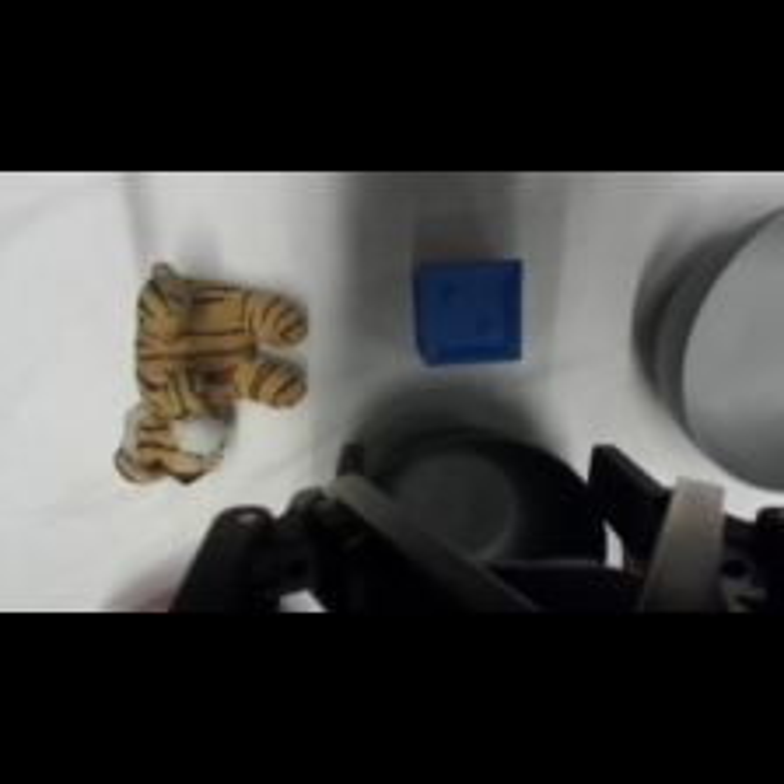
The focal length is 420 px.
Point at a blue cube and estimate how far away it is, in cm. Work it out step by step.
Location: (467, 313)
Edge pixels: (418, 315), (519, 315)
Apparent size = 519 − 418 = 101 px
Actual size ≈ 5.6 cm
Depth = focal length × actual size ÷ apparent size = 420 × 5.6 ÷ 101 = 23.3 cm
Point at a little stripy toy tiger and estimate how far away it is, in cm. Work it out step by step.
Location: (197, 341)
Edge pixels: (203, 473), (228, 289)
Apparent size = √((228 − 203)² + (473 − 289)²) = 186 px
Actual size ≈ 11.1 cm
Depth = focal length × actual size ÷ apparent size = 420 × 11.1 ÷ 186 = 25.1 cm
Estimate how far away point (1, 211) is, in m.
0.255
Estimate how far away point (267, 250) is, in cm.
26.8
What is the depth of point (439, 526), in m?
0.323
